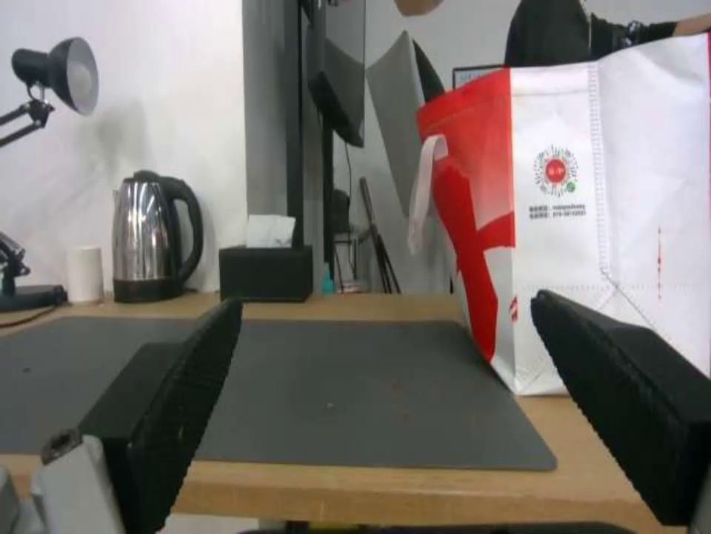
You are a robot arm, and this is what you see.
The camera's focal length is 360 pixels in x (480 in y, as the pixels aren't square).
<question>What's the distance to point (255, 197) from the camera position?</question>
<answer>98.0cm, roughly.</answer>
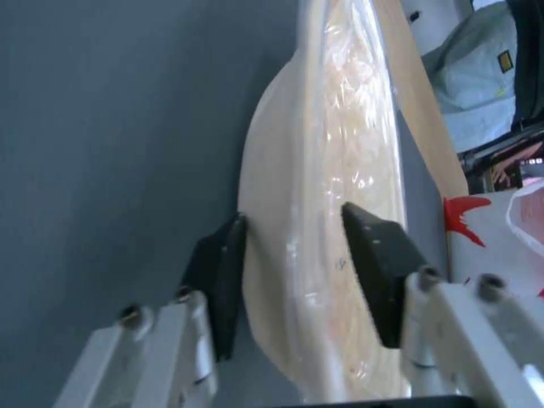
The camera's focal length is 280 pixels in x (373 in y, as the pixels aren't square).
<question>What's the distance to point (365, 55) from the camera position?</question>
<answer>15.7cm, roughly.</answer>
